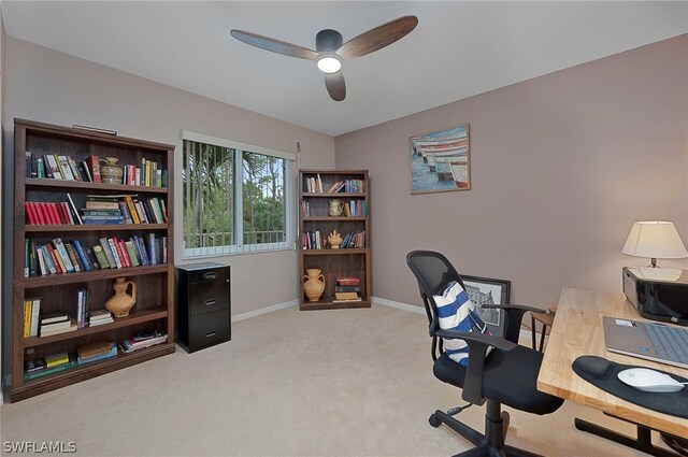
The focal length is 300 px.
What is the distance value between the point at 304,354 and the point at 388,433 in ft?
3.71

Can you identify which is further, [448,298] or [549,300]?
[549,300]

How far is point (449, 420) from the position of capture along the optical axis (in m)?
1.61

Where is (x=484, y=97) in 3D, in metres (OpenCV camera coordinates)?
(1.48, -1.39, 3.14)

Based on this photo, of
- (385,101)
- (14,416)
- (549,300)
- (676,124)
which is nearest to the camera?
(14,416)

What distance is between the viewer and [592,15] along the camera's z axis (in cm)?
198

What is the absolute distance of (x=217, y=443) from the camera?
61.7 inches

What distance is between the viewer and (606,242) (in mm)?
2496

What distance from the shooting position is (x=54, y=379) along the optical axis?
205 centimetres

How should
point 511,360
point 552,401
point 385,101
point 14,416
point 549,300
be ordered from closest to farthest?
point 552,401, point 511,360, point 14,416, point 549,300, point 385,101

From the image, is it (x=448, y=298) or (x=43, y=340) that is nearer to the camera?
(x=448, y=298)

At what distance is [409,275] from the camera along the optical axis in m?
3.85

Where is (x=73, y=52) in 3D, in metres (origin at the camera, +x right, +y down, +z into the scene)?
(-2.14, -1.39, 2.35)

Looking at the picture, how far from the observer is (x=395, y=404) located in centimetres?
189

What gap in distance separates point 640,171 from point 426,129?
6.56 ft

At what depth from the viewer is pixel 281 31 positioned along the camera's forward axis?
6.97 feet

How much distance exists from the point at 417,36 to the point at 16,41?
2.92 metres

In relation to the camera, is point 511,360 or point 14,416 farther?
point 14,416

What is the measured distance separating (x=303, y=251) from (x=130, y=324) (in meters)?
2.01

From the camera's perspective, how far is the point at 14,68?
2.15 m

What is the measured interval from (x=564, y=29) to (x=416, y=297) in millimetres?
2907

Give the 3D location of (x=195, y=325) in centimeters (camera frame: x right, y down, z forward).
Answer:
(-135, 87, 269)

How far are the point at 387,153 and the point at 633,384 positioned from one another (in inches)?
141
